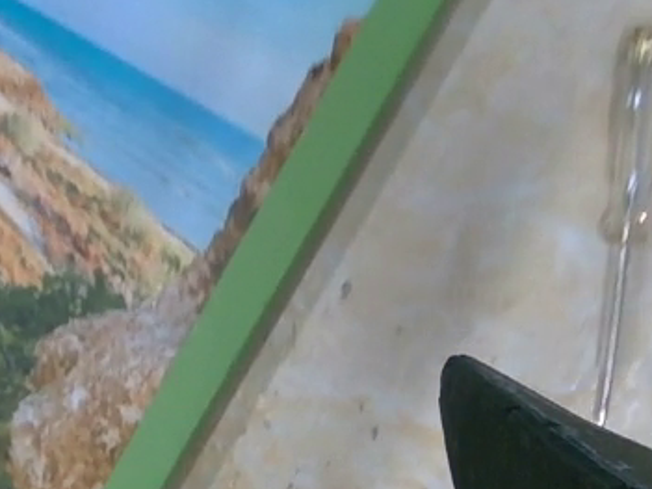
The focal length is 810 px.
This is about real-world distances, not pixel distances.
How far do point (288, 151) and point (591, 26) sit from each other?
117 mm

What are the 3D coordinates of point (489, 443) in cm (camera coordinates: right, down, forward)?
(2.5, 3.1, 12.7)

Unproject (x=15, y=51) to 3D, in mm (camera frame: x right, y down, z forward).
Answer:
(-135, -84, 336)

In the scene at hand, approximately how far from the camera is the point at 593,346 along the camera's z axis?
0.993ft

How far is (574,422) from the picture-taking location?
0.377ft

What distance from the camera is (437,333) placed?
0.31m

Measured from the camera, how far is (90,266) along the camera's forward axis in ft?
1.09

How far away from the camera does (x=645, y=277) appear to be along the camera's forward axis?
0.30m

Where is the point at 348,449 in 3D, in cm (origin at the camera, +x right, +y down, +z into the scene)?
(0.8, 8.0, 31.8)

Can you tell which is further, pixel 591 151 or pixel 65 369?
pixel 65 369

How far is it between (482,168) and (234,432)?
0.467 feet

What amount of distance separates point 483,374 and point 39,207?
254 millimetres

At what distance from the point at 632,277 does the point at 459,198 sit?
66mm

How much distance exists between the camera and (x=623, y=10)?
0.30 metres

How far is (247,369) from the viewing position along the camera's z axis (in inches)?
12.87

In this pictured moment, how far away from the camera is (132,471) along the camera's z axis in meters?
0.32

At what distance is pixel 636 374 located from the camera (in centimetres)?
30.0

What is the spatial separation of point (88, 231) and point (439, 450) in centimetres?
16.8

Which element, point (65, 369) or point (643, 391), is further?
point (65, 369)

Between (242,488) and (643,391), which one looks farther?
(242,488)

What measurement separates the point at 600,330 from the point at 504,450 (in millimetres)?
195
